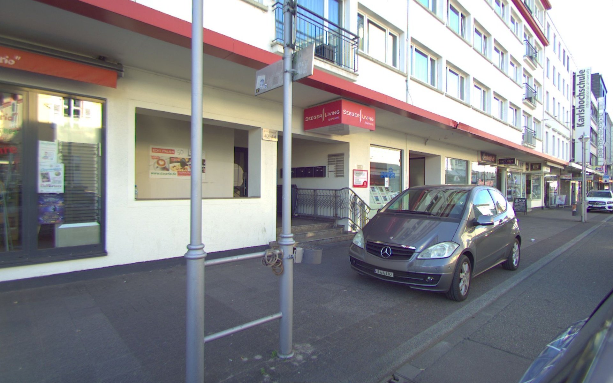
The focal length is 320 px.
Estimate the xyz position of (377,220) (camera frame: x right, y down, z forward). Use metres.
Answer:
(1.24, 0.52, 5.22)

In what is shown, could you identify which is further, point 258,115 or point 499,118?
point 499,118

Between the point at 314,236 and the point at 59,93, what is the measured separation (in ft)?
19.2

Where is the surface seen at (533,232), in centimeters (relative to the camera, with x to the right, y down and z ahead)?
(812, 150, 1111)

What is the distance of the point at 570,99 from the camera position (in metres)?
32.7

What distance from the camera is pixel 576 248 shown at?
8343mm

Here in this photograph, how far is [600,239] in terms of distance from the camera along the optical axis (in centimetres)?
987

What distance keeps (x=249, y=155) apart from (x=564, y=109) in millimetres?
36222

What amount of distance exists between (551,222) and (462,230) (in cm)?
1353

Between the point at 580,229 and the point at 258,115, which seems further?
the point at 580,229

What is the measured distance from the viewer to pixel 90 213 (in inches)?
197

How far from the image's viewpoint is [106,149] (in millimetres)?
5016

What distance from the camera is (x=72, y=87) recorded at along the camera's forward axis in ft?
15.4

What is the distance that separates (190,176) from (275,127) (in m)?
2.55

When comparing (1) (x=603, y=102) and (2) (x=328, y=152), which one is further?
(1) (x=603, y=102)

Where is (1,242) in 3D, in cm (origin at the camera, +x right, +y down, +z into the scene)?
(-534, 93, 561)

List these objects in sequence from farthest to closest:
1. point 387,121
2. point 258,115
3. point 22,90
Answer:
point 387,121
point 258,115
point 22,90

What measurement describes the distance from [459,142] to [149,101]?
12.8 meters

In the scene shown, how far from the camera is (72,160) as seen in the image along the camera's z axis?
489 centimetres

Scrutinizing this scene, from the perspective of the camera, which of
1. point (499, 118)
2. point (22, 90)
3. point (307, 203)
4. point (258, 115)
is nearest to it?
point (22, 90)

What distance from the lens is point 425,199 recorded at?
659 cm

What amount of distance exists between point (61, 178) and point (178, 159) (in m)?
3.17

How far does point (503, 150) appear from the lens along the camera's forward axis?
1681 centimetres
